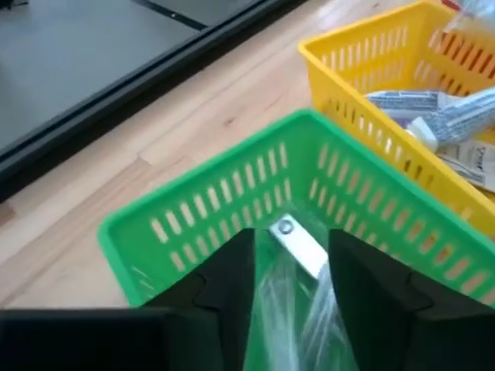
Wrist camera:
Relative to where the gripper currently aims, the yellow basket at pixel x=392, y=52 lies 0.081 metres to the right and 0.066 metres up.
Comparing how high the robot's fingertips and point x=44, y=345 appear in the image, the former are higher.
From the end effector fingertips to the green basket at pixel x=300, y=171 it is 0.077 metres.
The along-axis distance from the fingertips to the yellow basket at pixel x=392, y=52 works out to 0.160 metres.
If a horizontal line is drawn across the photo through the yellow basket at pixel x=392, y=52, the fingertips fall below it.
